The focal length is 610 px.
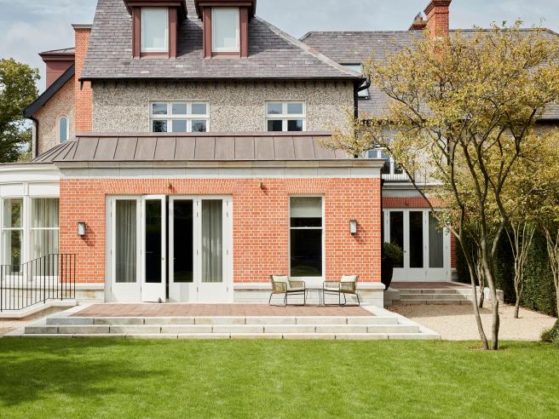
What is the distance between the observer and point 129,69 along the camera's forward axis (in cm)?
1872

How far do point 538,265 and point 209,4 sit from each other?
41.5ft

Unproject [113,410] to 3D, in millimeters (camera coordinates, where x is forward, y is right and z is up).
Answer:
(7159, -1970, -2386)

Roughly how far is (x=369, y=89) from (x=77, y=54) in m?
12.9

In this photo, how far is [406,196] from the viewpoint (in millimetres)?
24901

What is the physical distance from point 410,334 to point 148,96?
35.7 feet

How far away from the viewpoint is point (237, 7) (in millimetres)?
19563

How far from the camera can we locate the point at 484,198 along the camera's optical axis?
1126 centimetres

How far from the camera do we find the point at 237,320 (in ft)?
42.4

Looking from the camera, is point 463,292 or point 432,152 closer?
point 432,152

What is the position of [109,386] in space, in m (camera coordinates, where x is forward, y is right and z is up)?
(8.21, -2.32, -2.41)

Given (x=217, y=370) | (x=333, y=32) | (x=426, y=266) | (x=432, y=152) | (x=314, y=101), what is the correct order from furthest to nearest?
(x=333, y=32) → (x=426, y=266) → (x=314, y=101) → (x=432, y=152) → (x=217, y=370)

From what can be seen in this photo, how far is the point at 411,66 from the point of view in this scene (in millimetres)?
10785

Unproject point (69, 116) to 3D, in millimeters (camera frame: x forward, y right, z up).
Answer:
(22317, -7857, 3495)

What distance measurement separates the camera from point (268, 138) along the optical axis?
689 inches

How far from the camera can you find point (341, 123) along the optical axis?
62.7ft

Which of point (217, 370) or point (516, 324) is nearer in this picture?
point (217, 370)

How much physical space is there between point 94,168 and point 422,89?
878 centimetres

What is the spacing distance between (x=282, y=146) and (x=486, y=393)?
10.0 metres

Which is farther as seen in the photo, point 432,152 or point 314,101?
point 314,101

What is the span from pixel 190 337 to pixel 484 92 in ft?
23.1

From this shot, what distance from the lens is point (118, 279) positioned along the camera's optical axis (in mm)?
15732

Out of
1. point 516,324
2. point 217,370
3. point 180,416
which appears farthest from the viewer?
point 516,324
